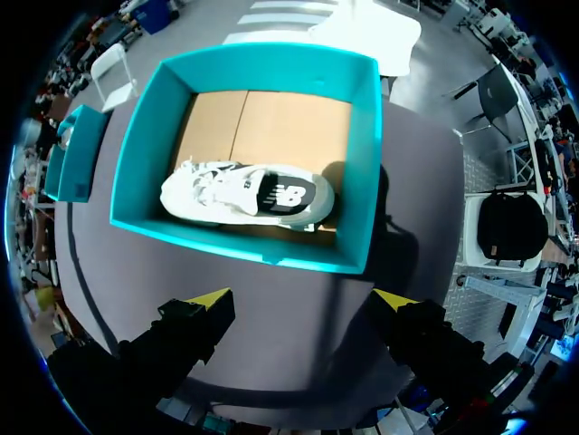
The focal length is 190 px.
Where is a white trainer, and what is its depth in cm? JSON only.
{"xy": [244, 194], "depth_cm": 21.3}
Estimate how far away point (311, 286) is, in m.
0.33
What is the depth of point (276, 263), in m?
0.19
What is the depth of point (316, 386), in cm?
34.2
